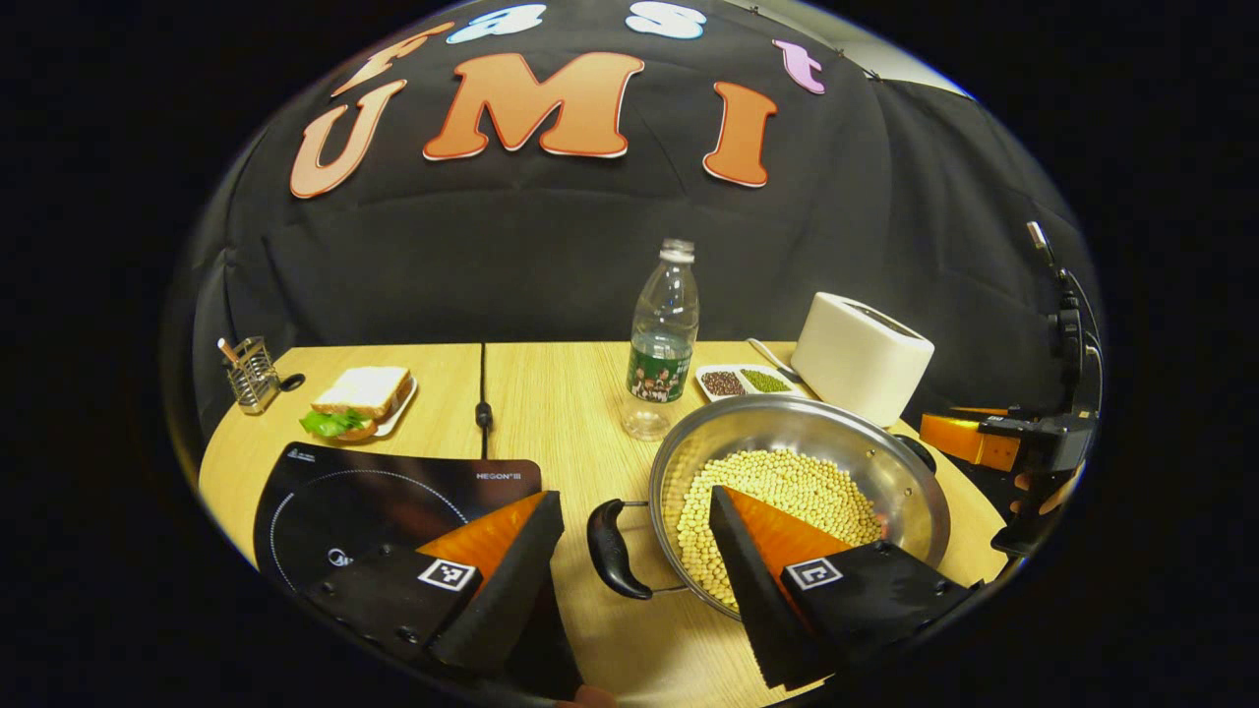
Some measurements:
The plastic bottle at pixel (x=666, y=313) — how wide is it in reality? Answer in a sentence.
The true width of the plastic bottle at pixel (x=666, y=313) is 0.054 m.
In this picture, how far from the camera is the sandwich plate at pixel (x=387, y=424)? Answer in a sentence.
The depth of the sandwich plate at pixel (x=387, y=424) is 0.258 m.
